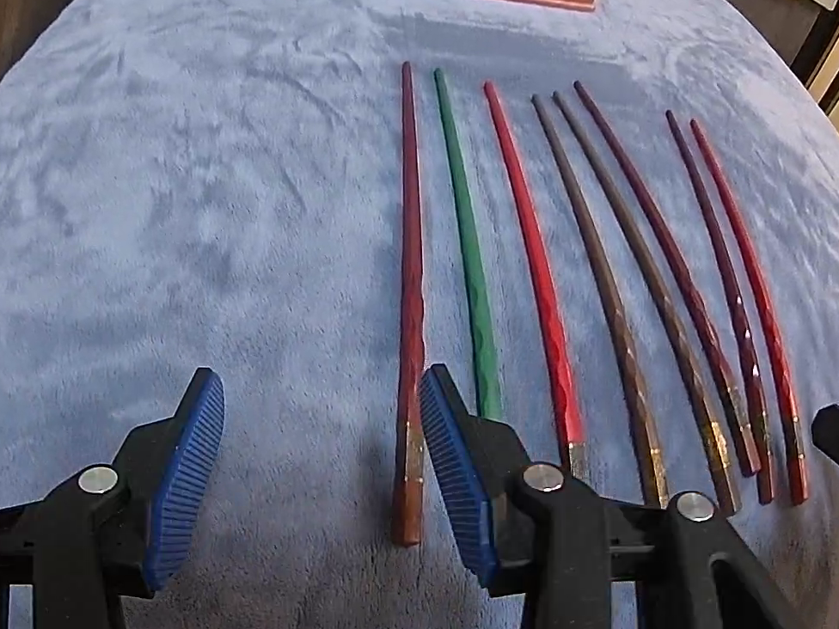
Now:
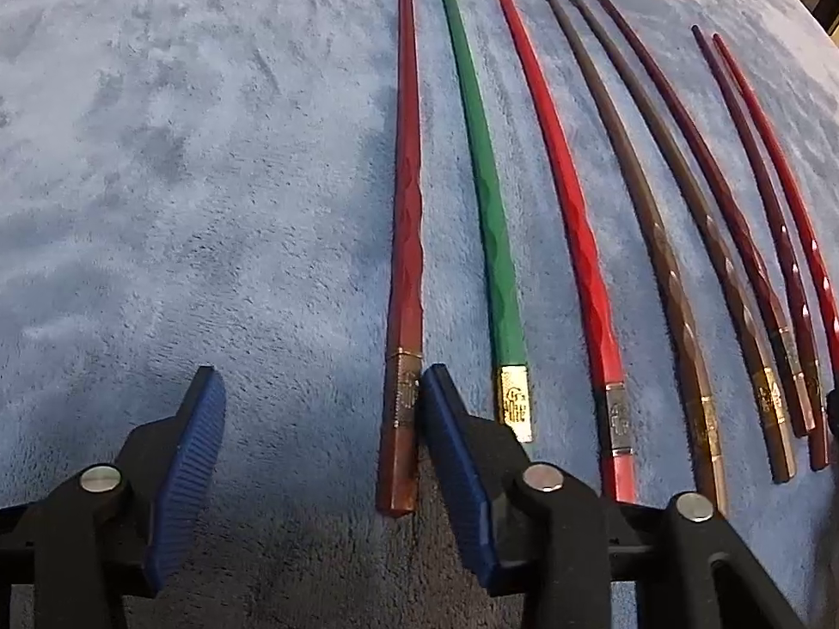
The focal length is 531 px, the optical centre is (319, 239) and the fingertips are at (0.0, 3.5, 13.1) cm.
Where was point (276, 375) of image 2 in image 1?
[315, 445]
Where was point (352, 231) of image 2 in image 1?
[369, 331]
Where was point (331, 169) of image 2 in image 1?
[351, 279]
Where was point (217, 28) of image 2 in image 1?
[249, 148]
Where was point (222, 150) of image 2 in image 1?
[262, 264]
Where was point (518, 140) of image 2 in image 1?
[503, 245]
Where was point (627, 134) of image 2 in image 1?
[596, 229]
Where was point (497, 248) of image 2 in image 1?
[483, 341]
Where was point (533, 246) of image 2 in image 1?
[513, 336]
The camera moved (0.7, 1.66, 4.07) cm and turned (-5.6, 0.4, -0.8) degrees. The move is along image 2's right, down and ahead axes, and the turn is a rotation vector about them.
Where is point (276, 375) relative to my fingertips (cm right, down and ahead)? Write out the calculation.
Same point in image 1: (315, 445)
Lens distortion: small
Without the rotation = (315, 445) rotated by (5.6, -0.4, 0.8) degrees = (309, 387)
Disparity in x = 309 - 276 = 33 px
Pixels from centre = 309 - 319 = -10 px
Depth = (focal length · move right - pixels from centre · move ahead) / disparity = (531 · 0.7 - (-10) · 4.07) / 33 = (371.7 - (-40.7)) / 33 = 412.4 / 33 = 12.5 cm
Right of the camera = (x - centre x) · depth / focal length = (276 - 319) · 12.5 / 531 = -1.0 cm
Down from the camera = (y - centre y) · depth / focal length = (375 - 239) · 12.5 / 531 = 3.2 cm
From the fingertips = (right, down, depth) - fingertips = (-1.0, 3.2, 12.5) - (0.0, 3.5, 13.1) = (-1.0, -0.3, -0.6) cm
Between the fingers? yes
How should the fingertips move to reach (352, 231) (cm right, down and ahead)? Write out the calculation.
Same point in image 1: (369, 331)
Lens distortion: small
Without the rotation = (369, 331) rotated by (5.6, -0.4, 0.8) degrees = (364, 279)
Disparity in y = 279 - 231 = 48 px
Pixels from centre = 279 - 239 = 40 px
Depth = (focal length · move down - pixels from centre · move ahead) / disparity = (531 · 1.66 - 40 · 4.07) / 48 = (881.46 - 162.8) / 48 = 718.66 / 48 = 15.0 cm
Right of the camera = (x - centre x) · depth / focal length = (352 - 319) · 15.0 / 531 = 0.9 cm
Down from the camera = (y - centre y) · depth / focal length = (231 - 239) · 15.0 / 531 = -0.2 cm
From the fingertips = (right, down, depth) - fingertips = (0.9, -0.2, 15.0) - (0.0, 3.5, 13.1) = (0.9, -3.7, 1.9) cm
Between the fingers? no
